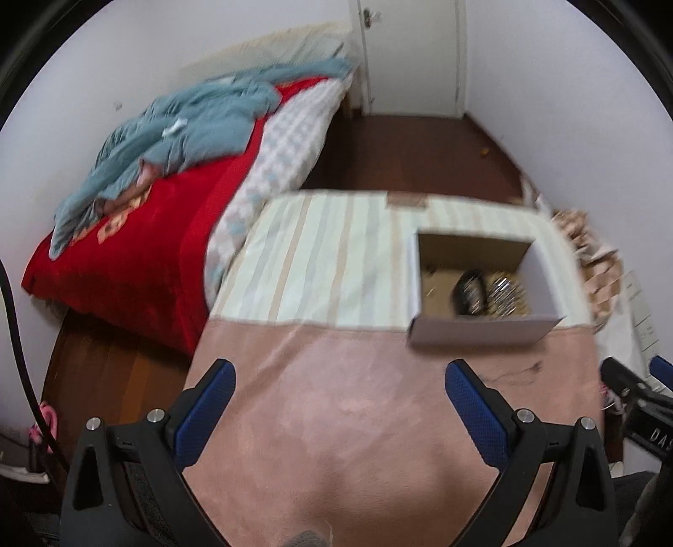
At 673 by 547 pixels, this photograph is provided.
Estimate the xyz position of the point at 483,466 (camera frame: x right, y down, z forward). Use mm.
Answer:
(154, 192, 191)

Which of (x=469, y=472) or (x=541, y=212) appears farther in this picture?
(x=541, y=212)

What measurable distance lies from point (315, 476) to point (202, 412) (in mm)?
206

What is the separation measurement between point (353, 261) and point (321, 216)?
0.395 ft

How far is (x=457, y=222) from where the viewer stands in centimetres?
39.5

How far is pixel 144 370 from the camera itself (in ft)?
2.473

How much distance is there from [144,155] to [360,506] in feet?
2.980

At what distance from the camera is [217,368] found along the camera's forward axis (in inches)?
3.79

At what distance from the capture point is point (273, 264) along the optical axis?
1.265 ft

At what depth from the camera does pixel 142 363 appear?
77.2cm

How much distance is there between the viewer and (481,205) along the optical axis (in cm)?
41.4

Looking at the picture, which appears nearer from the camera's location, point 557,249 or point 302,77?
point 557,249

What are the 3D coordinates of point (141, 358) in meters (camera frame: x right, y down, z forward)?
(-0.794, 0.293, 0.786)

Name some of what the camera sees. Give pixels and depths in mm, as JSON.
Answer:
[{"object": "bare pink cloth", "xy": [336, 420], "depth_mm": 247}, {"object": "striped cloth", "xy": [319, 260], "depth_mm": 379}, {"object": "bed", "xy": [139, 253], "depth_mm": 388}, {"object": "open cardboard box", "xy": [483, 332], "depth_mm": 242}]

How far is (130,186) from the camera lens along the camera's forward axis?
54.5 cm

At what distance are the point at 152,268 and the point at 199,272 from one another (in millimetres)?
119

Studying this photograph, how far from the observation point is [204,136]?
542 mm

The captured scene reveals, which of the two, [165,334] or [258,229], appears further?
[165,334]
